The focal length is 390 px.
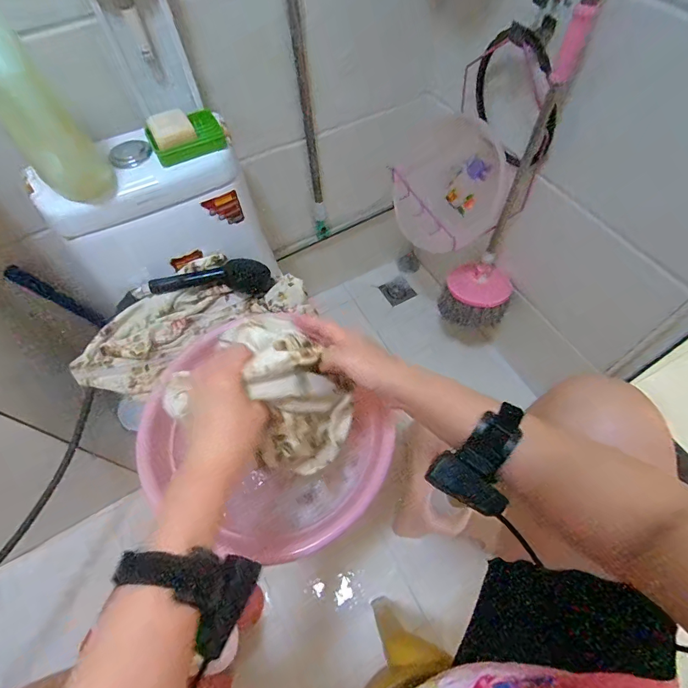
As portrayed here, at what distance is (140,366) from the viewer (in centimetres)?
69.0

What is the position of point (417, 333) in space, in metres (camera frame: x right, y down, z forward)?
(0.272, -0.040, 1.435)

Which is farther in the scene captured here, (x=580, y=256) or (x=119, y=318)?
(x=580, y=256)

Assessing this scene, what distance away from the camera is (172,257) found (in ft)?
2.37

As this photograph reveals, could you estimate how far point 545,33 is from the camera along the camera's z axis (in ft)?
2.16

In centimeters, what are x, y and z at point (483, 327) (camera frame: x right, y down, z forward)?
(40.9, -4.8, 113.4)

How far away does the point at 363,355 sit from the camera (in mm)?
401

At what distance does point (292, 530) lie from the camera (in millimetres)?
545

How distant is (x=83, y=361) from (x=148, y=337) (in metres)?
0.11

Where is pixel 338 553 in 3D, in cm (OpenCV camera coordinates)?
(-1.5, 54.2, 100.2)

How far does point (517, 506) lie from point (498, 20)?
86.2 cm

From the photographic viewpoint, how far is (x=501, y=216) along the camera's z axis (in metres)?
0.93

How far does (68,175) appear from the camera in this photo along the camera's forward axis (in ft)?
1.86

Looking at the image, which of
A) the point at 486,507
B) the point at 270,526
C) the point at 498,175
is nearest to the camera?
the point at 486,507

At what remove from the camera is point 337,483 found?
584 millimetres

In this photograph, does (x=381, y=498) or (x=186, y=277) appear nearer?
(x=186, y=277)

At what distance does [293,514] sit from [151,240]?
20.84 inches

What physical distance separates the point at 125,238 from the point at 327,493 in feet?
1.80

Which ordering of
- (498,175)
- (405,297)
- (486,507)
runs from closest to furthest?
(486,507) < (498,175) < (405,297)

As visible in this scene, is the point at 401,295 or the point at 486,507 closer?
the point at 486,507

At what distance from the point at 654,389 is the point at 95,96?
113.1 cm

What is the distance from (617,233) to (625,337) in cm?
27.5

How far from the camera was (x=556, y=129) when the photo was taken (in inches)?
27.84
